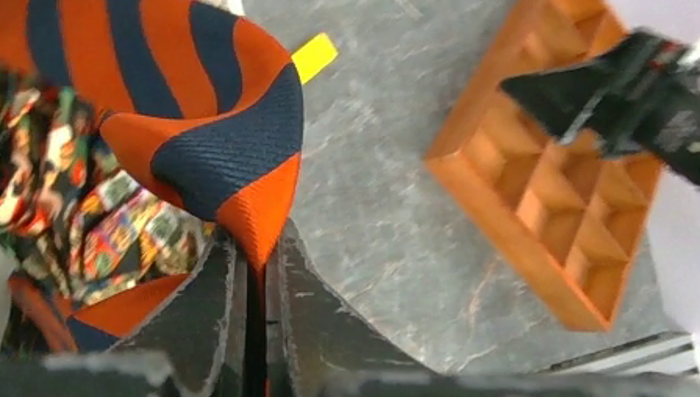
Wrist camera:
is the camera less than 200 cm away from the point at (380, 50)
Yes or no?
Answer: yes
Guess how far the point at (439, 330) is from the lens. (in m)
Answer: That's 0.652 m.
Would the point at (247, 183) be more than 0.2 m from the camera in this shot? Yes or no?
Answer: no
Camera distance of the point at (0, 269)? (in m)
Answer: 0.418 m from the camera.
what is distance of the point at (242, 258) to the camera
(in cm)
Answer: About 11.2 cm from the camera.
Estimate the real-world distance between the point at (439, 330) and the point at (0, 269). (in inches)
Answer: It's about 15.4 in.
